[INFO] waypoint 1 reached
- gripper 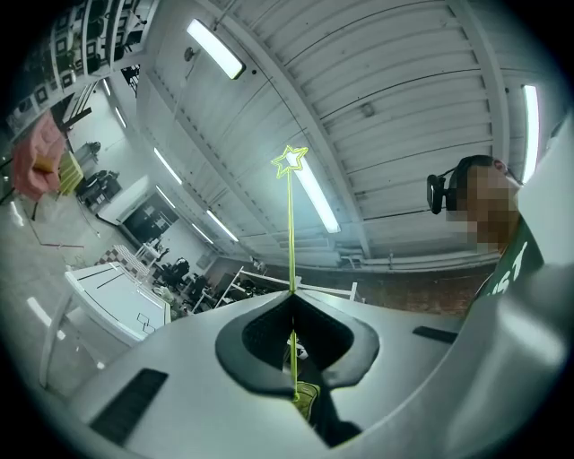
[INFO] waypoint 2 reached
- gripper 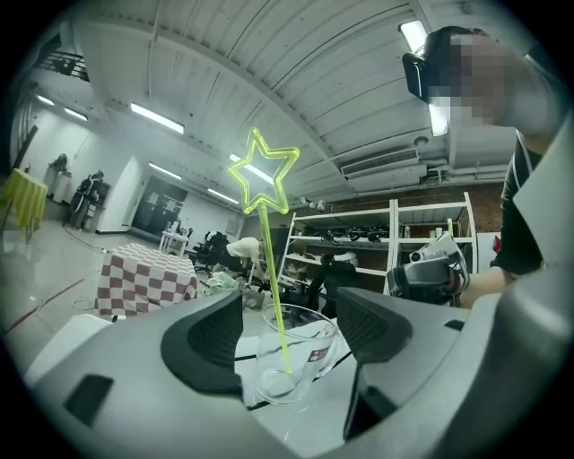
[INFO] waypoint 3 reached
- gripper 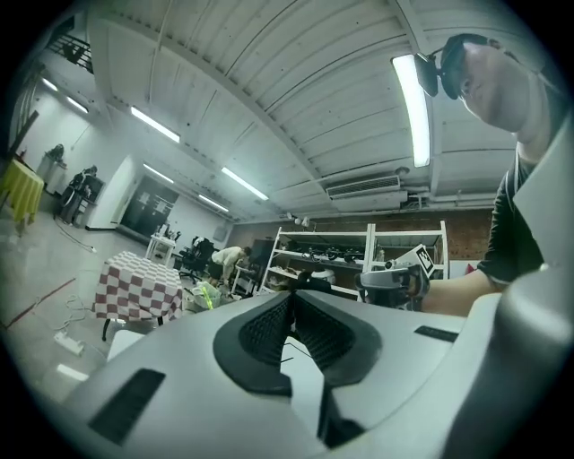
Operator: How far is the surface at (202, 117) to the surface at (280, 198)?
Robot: 2.71 m.
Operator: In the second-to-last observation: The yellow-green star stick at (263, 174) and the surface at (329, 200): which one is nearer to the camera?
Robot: The yellow-green star stick at (263, 174).
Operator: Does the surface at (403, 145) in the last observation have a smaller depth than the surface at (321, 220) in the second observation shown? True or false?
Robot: True.
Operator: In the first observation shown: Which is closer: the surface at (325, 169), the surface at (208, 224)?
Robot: The surface at (325, 169).
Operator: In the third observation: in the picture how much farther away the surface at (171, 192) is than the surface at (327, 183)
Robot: 2.05 m.
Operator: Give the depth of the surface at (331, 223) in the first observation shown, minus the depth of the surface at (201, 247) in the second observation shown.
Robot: -2.29 m.
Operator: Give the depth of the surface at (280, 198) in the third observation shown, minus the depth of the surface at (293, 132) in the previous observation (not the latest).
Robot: 1.83 m.
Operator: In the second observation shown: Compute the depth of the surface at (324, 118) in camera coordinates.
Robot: 1.65 m.
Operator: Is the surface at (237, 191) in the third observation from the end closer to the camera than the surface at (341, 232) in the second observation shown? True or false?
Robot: False.
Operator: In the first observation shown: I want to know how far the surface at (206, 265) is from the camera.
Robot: 6.15 m.
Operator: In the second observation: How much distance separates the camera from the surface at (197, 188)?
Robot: 4.81 m.
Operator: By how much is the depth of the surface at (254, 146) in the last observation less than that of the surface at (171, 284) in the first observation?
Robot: 1.15 m.
